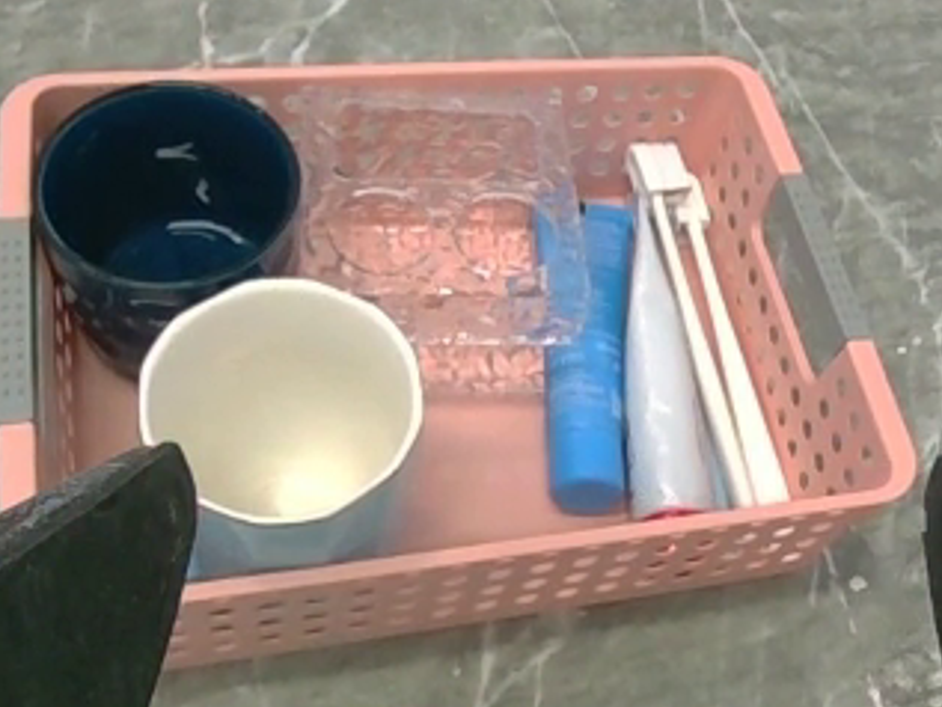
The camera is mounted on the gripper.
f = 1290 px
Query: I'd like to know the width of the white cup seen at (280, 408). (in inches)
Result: 3.1 in
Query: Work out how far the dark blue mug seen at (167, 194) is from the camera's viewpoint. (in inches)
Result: 19.1 in
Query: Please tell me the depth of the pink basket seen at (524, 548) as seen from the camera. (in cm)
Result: 39.9 cm
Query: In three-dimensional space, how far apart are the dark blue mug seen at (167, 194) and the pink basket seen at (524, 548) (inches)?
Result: 8.0 in
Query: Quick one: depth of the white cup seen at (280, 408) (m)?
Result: 0.402 m
